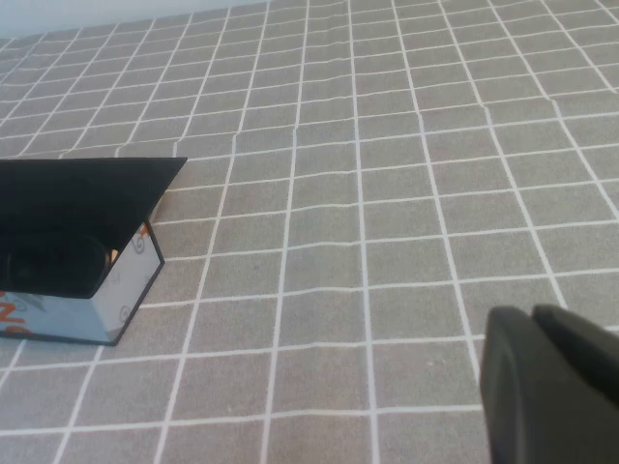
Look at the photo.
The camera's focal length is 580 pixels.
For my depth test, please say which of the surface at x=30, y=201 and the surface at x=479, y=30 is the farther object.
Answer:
The surface at x=479, y=30.
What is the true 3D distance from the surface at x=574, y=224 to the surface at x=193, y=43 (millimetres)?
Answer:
Roughly 465 millimeters.
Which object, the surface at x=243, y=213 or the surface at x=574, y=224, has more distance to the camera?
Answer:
The surface at x=243, y=213.
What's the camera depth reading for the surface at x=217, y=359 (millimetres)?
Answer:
Roughly 297 millimeters.
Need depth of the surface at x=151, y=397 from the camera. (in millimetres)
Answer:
Roughly 284 millimeters.
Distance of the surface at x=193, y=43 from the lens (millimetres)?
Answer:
Roughly 648 millimeters.
